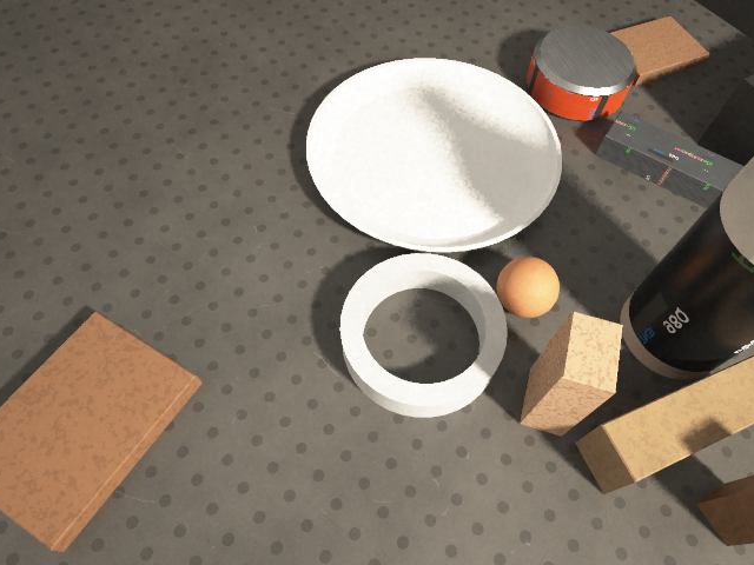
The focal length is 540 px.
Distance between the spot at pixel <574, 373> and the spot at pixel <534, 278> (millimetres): 90
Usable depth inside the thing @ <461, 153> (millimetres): 14
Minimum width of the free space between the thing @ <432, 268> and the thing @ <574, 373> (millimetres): 21
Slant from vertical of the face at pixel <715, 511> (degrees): 0
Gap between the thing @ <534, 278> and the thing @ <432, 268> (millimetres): 3
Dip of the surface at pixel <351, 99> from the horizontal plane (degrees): 34
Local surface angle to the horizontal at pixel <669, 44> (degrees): 0
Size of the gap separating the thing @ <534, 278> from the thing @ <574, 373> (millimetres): 29
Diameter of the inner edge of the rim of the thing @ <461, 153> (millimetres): 187
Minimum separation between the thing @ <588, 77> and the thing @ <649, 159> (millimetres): 11
